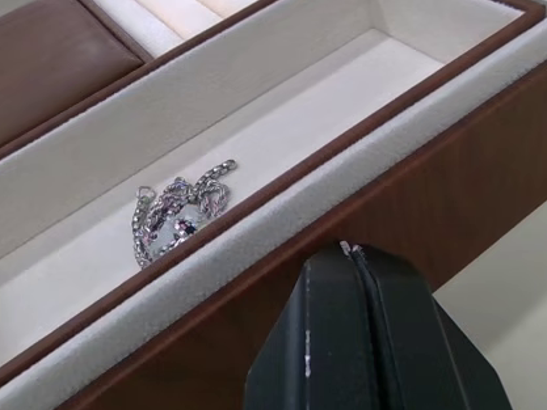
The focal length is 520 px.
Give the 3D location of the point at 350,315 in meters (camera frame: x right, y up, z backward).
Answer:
(0.011, -0.016, -0.074)

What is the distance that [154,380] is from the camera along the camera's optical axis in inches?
3.67

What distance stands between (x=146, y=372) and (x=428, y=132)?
2.75 inches

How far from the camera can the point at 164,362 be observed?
9.2cm

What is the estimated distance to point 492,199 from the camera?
0.123 meters

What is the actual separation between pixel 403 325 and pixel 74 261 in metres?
0.094

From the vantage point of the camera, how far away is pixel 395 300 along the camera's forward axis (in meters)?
0.076

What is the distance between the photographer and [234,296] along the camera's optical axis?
0.092 metres

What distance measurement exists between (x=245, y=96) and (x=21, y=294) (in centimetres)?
7.9

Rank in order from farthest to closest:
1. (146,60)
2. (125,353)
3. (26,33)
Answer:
(26,33)
(146,60)
(125,353)

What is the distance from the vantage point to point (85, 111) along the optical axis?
5.22 inches

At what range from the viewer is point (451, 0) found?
126mm

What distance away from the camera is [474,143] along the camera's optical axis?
106mm

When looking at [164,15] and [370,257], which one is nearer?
[370,257]

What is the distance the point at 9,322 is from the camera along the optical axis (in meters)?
0.127

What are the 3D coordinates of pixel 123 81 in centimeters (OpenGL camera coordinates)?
(-3.9, 3.2, -13.6)

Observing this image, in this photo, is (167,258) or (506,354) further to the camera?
(506,354)

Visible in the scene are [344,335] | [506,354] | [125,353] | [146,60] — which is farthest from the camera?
[146,60]

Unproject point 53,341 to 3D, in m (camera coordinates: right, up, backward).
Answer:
(-0.037, -0.023, -0.088)

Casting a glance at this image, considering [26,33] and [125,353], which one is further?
[26,33]

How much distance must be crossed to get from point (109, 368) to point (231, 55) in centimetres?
8.9

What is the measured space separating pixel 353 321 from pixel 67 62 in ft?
0.399
